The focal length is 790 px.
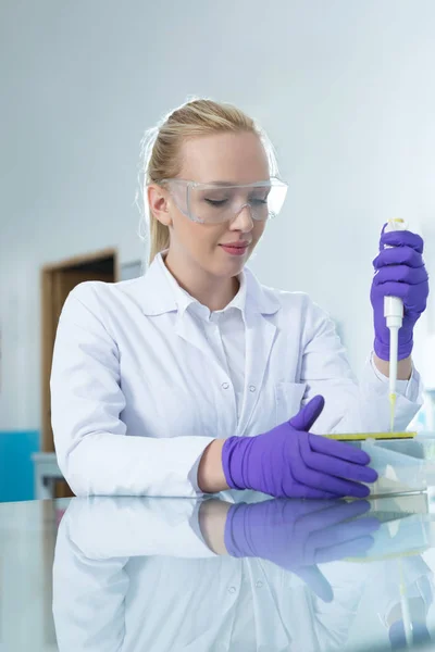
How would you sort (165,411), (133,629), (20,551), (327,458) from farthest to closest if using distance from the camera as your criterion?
1. (165,411)
2. (327,458)
3. (20,551)
4. (133,629)

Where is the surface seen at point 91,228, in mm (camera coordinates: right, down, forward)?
(-909, -704, 5703)

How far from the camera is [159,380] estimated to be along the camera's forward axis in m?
1.70

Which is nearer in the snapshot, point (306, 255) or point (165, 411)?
point (165, 411)

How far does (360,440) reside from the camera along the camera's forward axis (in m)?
1.15

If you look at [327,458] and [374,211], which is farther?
[374,211]

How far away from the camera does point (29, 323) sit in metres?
6.31

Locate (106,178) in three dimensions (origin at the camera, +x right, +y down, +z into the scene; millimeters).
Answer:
(-796, -1053, 5633)

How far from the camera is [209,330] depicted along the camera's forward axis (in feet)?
6.09

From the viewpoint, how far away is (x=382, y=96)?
3.88 m

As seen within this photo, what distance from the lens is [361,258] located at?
154 inches

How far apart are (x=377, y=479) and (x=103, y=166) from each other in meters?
4.84

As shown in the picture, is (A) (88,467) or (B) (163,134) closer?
(A) (88,467)

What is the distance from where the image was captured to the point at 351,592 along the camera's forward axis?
508 mm

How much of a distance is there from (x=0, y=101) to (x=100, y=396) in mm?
5605

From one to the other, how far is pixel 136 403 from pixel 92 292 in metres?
0.29

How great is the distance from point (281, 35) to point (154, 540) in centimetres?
409

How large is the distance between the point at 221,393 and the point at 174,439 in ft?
1.27

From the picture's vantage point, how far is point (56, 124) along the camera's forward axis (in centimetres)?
611

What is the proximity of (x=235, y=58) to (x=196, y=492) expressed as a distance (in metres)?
3.88

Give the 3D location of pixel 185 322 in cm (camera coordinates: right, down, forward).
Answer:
(-7, -1, 180)

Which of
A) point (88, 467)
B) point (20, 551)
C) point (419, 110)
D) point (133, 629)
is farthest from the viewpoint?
point (419, 110)

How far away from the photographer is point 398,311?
1.55m
